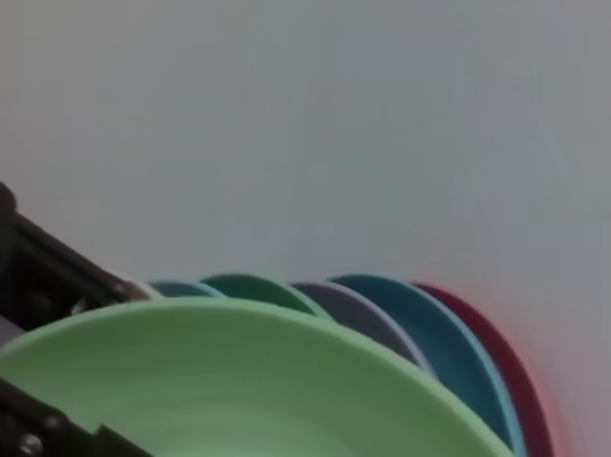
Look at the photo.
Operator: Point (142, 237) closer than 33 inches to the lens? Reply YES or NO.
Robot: YES
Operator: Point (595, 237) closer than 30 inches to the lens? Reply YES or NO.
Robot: YES
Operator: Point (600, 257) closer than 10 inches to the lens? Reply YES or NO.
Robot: NO
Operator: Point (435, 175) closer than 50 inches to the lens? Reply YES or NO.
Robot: YES
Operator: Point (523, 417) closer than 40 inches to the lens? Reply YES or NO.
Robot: YES
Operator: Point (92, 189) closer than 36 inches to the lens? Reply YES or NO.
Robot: YES
